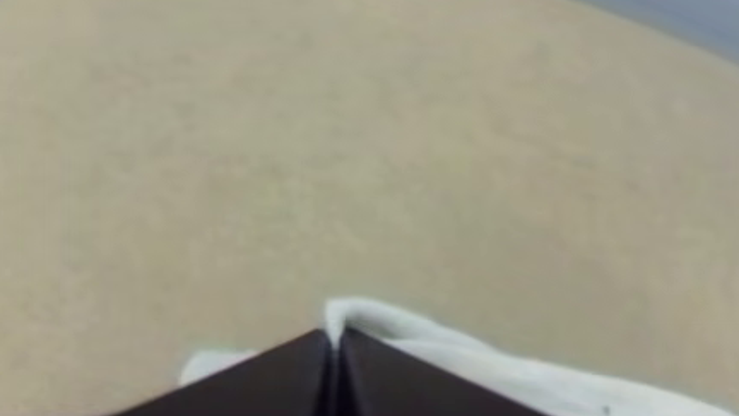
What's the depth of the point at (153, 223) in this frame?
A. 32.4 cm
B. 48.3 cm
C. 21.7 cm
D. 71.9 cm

C

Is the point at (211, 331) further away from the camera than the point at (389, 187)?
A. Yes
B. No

B

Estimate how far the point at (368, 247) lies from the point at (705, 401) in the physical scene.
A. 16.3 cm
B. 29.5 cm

A

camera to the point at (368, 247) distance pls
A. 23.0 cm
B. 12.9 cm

A

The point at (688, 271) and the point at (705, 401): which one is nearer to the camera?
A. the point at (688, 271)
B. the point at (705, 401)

B

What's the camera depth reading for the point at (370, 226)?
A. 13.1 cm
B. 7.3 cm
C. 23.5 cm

C

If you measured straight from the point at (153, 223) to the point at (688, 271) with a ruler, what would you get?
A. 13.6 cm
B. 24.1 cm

B

